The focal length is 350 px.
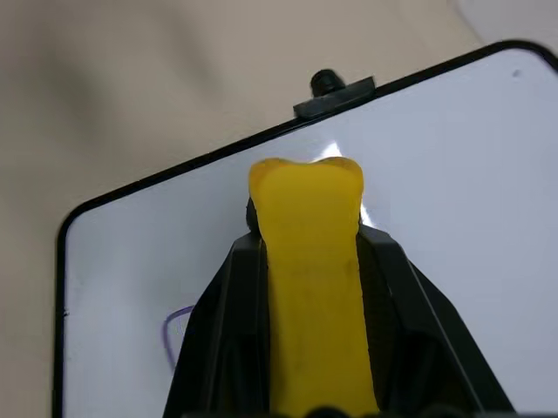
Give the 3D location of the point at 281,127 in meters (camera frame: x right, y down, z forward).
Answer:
(0.003, -0.034, 0.142)

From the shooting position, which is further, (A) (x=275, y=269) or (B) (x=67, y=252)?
(B) (x=67, y=252)

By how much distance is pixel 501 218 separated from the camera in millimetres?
117

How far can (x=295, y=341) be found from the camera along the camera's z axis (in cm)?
7.8

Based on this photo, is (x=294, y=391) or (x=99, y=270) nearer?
(x=294, y=391)

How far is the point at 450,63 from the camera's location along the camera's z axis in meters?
0.13

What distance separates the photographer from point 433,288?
75 mm

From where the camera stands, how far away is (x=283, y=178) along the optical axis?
0.314ft

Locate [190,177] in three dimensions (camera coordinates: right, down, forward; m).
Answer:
(-0.035, -0.013, 0.145)

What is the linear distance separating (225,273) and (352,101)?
0.309 feet

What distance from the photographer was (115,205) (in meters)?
0.14

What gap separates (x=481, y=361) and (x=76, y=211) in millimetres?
150

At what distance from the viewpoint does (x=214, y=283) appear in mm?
81

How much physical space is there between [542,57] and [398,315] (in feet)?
0.43

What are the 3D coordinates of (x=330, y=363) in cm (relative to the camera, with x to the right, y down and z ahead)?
(1.3, 3.5, 7.7)

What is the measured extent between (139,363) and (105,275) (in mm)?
37

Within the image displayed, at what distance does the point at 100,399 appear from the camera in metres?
0.12

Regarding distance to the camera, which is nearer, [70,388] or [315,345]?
[315,345]

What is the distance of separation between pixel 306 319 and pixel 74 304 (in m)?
0.10

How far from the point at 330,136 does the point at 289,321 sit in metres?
0.08

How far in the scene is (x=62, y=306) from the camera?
131 millimetres
